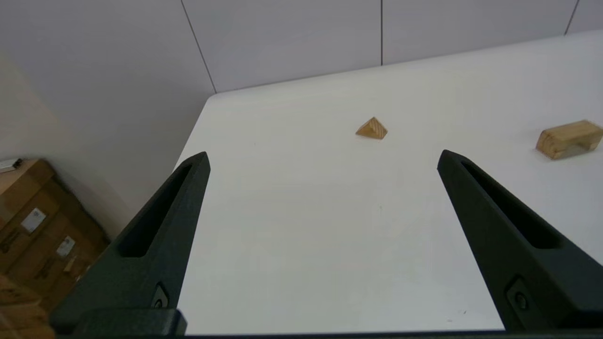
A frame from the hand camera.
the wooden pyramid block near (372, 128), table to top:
2 centimetres
